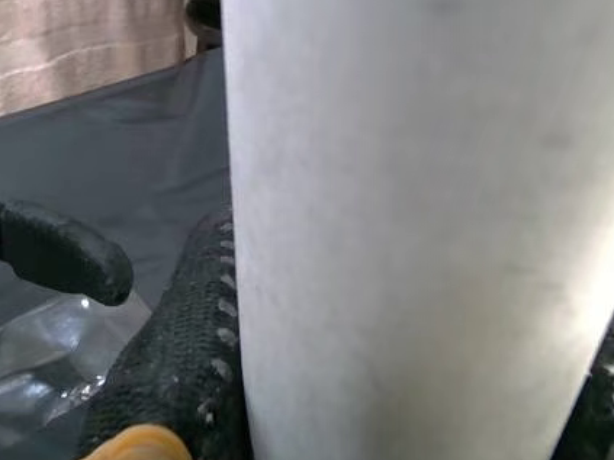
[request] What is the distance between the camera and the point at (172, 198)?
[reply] I'd estimate 15.5 in.
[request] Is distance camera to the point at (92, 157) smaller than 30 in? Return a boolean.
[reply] true
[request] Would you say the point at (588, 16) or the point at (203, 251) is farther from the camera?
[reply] The point at (203, 251) is further.
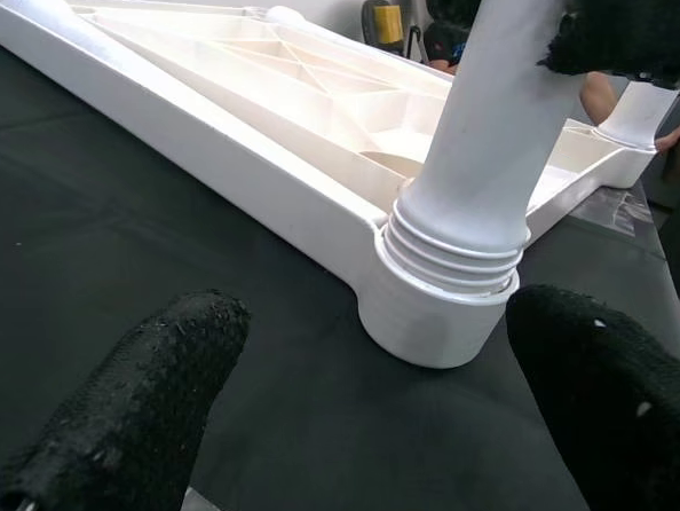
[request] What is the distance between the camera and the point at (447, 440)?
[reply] I'd estimate 7.4 in.
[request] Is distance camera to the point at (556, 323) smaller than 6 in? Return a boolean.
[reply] true
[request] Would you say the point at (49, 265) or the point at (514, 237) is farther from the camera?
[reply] The point at (49, 265) is further.
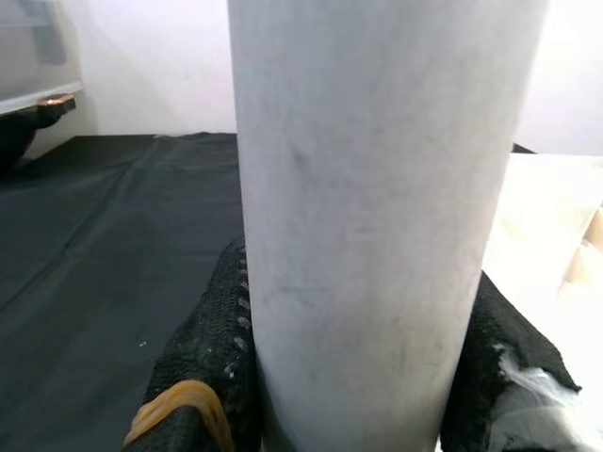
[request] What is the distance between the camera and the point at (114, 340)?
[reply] I'd estimate 10.7 in.
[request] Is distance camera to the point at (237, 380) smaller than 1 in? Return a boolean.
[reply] false
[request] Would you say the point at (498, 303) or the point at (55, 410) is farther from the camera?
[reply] The point at (55, 410) is further.
